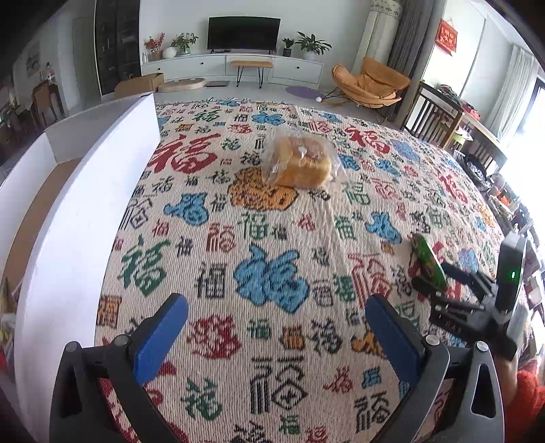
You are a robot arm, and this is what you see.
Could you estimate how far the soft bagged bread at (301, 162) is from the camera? The soft bagged bread at (301, 162) sits about 24.4 centimeters away.
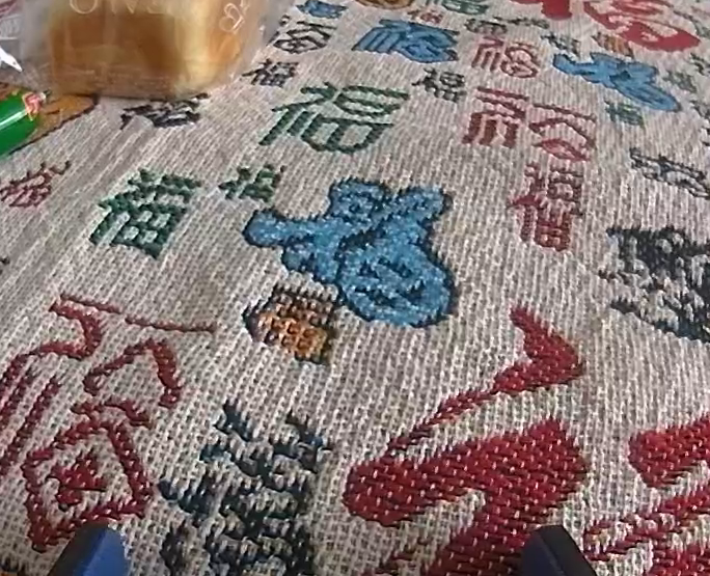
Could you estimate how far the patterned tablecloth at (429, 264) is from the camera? The patterned tablecloth at (429, 264) sits about 17.0 centimeters away.
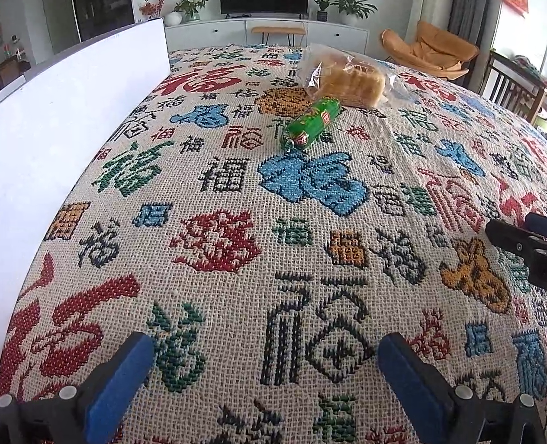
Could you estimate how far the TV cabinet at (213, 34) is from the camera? The TV cabinet at (213, 34) sits about 214.7 centimeters away.
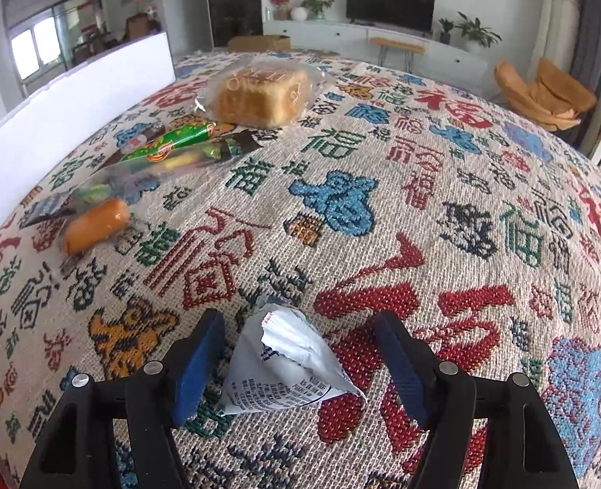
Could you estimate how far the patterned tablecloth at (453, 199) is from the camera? The patterned tablecloth at (453, 199) sits about 16.6 centimeters away.
